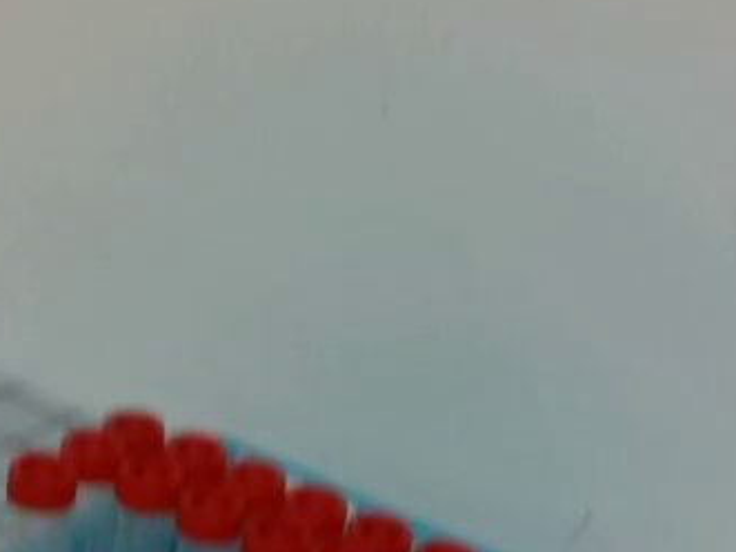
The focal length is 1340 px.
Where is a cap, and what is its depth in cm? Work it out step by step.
Location: (41, 479)
Edges: (7, 477), (75, 486)
Span in pixels = sqrt((75 - 7)**2 + (486 - 477)**2) = 69 px
Physical span ~ 2.8 cm
Distance from the camera = focal length * physical span / span in pixels = 1340 * 2.8 / 69 = 54.4 cm
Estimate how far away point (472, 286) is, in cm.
69.0
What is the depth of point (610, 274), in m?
0.651
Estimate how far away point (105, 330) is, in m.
0.812
